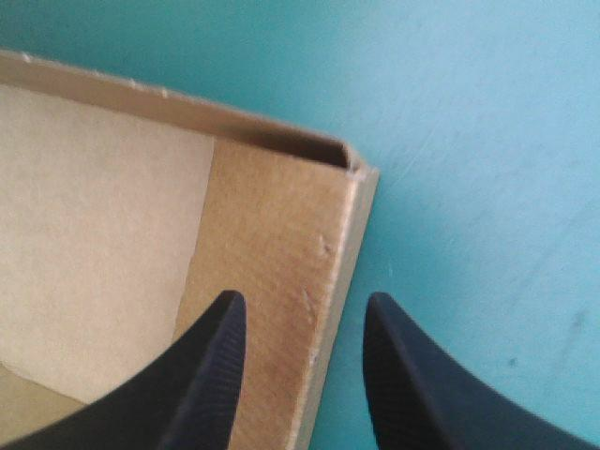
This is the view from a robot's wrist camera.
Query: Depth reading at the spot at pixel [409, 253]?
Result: Around 25 centimetres.
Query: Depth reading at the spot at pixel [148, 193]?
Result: Around 28 centimetres.
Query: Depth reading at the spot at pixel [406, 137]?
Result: Around 25 centimetres.
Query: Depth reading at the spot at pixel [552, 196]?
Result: Around 23 centimetres.
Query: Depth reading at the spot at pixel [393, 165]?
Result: Around 25 centimetres.
